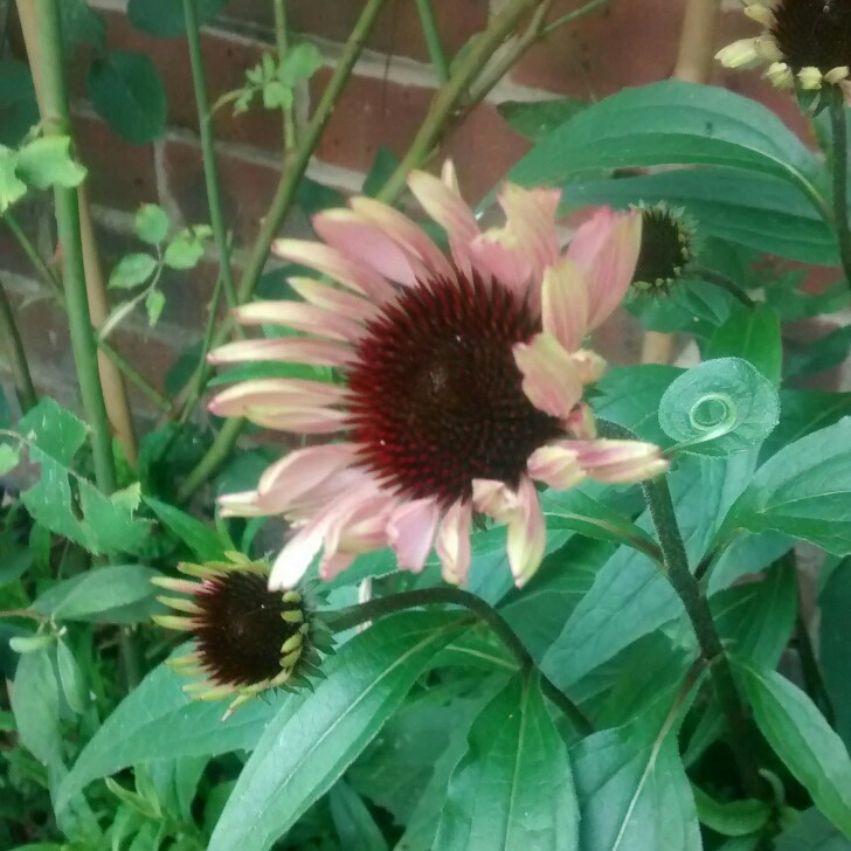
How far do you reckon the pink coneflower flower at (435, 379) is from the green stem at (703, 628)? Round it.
The direct distance between the pink coneflower flower at (435, 379) and the green stem at (703, 628) works out to 3 inches.

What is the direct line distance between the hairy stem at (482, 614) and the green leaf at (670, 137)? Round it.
The distance separating the hairy stem at (482, 614) and the green leaf at (670, 137) is roughly 4 inches.

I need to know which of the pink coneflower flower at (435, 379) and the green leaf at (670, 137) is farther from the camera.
Given the pink coneflower flower at (435, 379) and the green leaf at (670, 137), the farther one from the lens is the green leaf.

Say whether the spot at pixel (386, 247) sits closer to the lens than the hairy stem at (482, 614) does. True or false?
true

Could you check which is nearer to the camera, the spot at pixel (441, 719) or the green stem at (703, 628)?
Depth-wise, of the spot at pixel (441, 719) and the green stem at (703, 628), the nearer is the green stem at (703, 628).

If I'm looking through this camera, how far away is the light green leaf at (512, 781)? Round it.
The estimated depth of the light green leaf at (512, 781) from the camera is 11 inches.

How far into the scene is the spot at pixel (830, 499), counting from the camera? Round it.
Seen from the camera, the spot at pixel (830, 499) lies at a depth of 10 inches.

